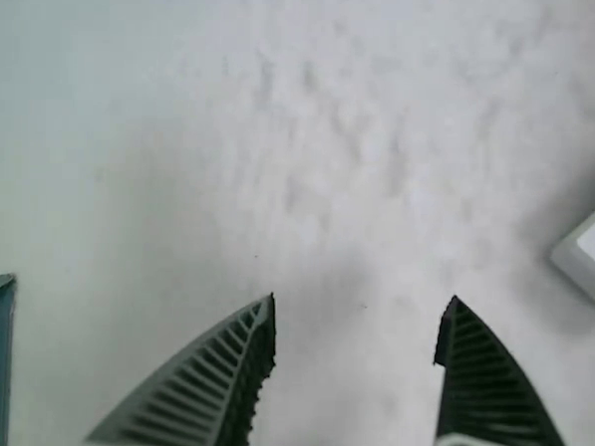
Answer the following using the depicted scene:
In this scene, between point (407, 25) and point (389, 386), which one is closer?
point (389, 386)

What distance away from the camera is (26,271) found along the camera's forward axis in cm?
18.6

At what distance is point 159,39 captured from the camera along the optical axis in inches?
7.52

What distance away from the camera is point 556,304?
0.458ft

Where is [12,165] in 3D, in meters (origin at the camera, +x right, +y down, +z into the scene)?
(-0.125, -0.025, 0.197)

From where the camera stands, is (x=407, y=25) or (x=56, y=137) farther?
(x=56, y=137)

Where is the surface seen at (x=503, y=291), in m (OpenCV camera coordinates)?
(0.065, 0.021, 0.144)

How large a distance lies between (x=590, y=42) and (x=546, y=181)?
0.050 m

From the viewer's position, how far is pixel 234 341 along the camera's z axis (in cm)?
10.5

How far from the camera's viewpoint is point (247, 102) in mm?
177

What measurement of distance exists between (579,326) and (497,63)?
0.089 meters

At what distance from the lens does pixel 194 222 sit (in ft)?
0.566

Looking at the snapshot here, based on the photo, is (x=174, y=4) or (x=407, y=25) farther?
(x=174, y=4)

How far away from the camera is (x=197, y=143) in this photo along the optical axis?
7.03 inches

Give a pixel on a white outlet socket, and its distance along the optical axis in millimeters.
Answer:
[593, 263], 133 millimeters

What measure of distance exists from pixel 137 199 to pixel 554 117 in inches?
6.01

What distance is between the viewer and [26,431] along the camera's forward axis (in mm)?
171

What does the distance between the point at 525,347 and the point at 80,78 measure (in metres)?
0.201
